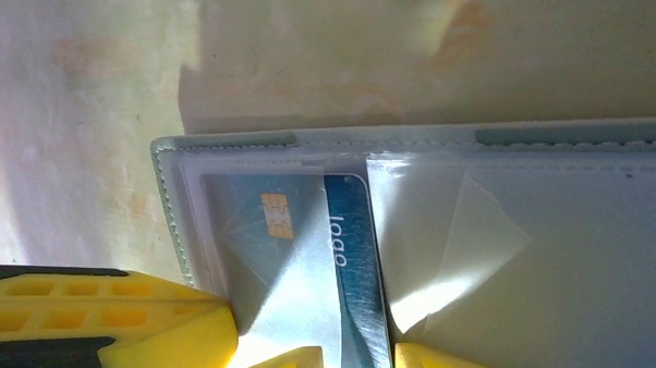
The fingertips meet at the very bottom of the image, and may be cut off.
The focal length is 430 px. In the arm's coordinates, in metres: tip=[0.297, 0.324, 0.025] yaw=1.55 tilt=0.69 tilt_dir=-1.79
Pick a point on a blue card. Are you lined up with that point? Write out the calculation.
Blue card: at (351, 253)
Spot straight below the gripper: (371, 354)
Error right in the picture ≈ -0.005 m
Error up in the picture ≈ 0.024 m
Picture right, in the arm's axes = (cos(yaw), sin(yaw)) = (cos(1.55), sin(1.55)) = (0.021, 1.000)
Picture up, in the arm's axes = (-sin(yaw), cos(yaw)) = (-1.000, 0.021)
Move = error right × picture right + error up × picture up = -0.005 × (0.021, 1.000) + 0.024 × (-1.000, 0.021) = (-0.024, -0.004) m
New position = tip + move = (0.297, 0.324) + (-0.024, -0.004) = (0.273, 0.320) m
Distance to move = √((-0.024)² + (-0.004)²) = 0.024 m
Lined up (within 0.02 m)? 0.024 ≥ 0.02, so no
